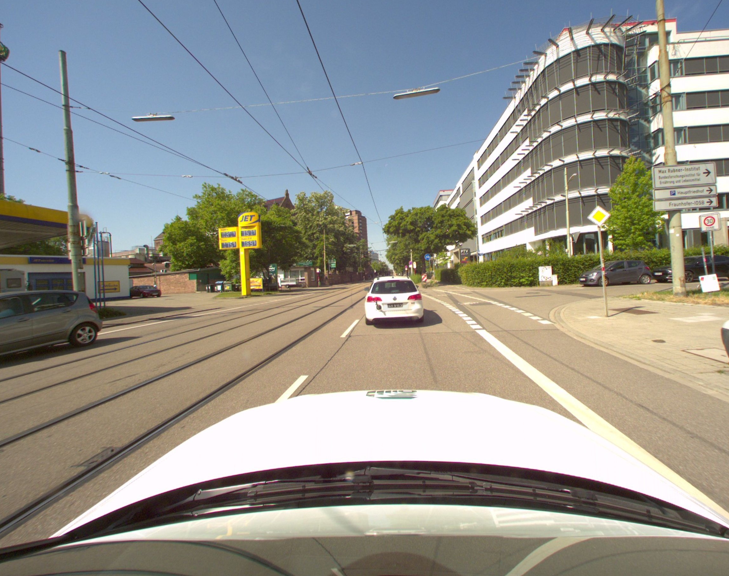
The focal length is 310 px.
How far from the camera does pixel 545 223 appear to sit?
2817 cm

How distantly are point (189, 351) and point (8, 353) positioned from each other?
13.1ft

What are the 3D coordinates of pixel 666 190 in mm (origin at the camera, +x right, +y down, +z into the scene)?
(10758, -3422, 10039)

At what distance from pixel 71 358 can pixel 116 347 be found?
98 cm

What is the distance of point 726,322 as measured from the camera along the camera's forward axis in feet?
12.3

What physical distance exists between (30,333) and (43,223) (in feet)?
40.8

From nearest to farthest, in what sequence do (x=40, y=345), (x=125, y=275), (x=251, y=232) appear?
(x=40, y=345)
(x=251, y=232)
(x=125, y=275)

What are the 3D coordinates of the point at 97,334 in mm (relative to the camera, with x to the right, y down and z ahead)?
(-7506, 1270, 9434)

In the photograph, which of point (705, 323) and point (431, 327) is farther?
point (431, 327)

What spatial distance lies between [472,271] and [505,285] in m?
3.50

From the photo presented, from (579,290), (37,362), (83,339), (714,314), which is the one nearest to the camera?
(714,314)

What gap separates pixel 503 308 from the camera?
11.3 meters

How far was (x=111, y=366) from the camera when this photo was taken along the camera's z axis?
6524mm

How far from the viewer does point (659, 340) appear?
5.53m

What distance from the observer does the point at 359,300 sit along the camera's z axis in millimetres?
19632

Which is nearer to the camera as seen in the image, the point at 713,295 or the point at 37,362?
the point at 713,295

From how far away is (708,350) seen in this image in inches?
160

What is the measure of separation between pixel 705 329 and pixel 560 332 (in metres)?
2.84

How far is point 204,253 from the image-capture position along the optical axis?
4986 centimetres

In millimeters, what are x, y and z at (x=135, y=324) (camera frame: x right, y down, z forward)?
(-9834, 1549, 14315)

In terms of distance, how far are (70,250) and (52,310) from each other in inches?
317

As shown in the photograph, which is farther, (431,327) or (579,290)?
(579,290)

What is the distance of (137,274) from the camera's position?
59.9 meters
